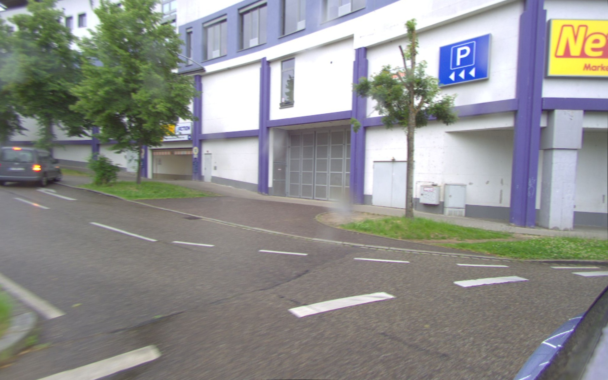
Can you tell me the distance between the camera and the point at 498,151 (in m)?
13.0

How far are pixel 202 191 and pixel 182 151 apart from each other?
347 inches

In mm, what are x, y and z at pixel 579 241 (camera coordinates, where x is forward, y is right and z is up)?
(8112, 7205, -1362)

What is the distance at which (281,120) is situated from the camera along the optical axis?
63.5ft

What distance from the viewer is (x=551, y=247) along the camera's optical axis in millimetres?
7395

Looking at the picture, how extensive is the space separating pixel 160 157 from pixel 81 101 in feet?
47.5

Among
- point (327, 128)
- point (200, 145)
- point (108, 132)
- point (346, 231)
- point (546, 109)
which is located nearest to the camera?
point (346, 231)

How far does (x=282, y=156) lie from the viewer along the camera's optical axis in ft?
70.9

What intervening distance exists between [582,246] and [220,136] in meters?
20.4

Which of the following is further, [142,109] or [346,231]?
[142,109]

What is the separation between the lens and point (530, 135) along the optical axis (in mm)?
10939

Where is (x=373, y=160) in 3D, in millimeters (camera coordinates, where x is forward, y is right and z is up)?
(15755, 3693, 1236)

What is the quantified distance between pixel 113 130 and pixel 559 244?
19014 millimetres

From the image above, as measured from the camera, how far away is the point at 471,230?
9.44 meters

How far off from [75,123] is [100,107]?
12.1 metres

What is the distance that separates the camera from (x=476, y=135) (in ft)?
42.8

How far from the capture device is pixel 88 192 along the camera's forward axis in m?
14.6

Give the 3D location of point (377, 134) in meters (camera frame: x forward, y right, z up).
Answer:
(15.53, 3.86, 2.49)

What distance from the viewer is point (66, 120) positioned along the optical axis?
78.7ft

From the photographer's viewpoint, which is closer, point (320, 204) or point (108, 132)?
point (320, 204)

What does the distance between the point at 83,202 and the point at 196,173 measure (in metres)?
12.9

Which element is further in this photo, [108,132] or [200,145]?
[200,145]

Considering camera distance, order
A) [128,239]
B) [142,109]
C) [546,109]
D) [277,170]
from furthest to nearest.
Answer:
[277,170]
[142,109]
[546,109]
[128,239]
